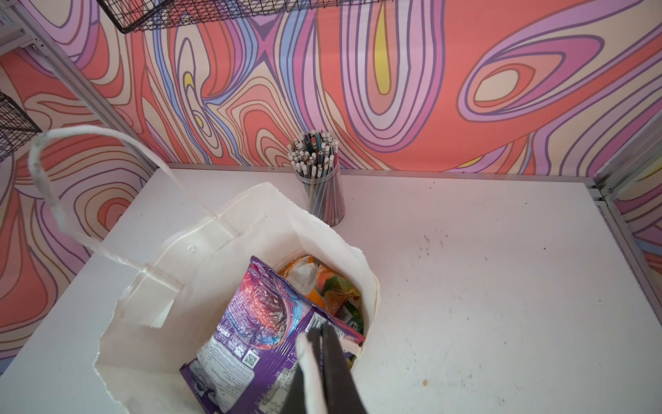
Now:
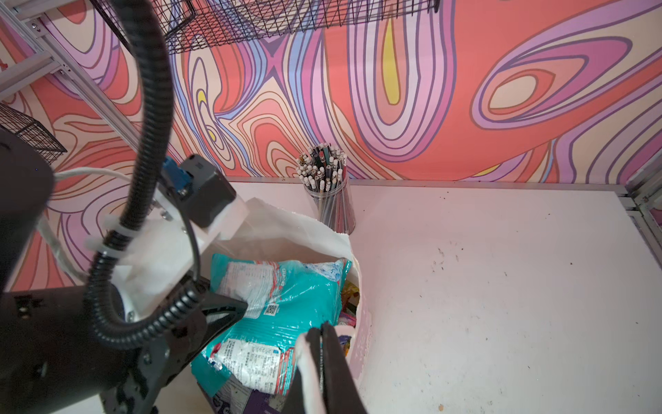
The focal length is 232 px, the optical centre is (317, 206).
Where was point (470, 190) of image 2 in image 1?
[454, 180]
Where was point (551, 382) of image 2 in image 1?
[524, 356]
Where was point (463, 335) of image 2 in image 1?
[446, 316]
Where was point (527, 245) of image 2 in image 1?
[505, 232]
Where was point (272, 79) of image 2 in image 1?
[263, 64]
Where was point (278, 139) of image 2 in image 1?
[268, 126]
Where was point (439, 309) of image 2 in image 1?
[425, 293]
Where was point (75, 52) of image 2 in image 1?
[49, 26]
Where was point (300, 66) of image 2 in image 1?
[292, 51]
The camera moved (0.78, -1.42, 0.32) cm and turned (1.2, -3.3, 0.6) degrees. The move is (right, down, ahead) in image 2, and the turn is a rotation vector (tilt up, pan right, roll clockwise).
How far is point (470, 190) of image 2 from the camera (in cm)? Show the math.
Match in image 1: (454, 180)
Lens distortion: small
With the camera's turn undone = (454, 180) rotated by (-1.2, 3.3, -0.6) degrees = (472, 182)
Disparity in y = 182 - 190 = -8 px, too small to triangulate
Depth ~ 50.3 cm
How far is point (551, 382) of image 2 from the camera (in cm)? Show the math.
Match in image 1: (524, 356)
Lens distortion: small, but non-square pixels can throw off triangulation
Depth ~ 30.9 cm
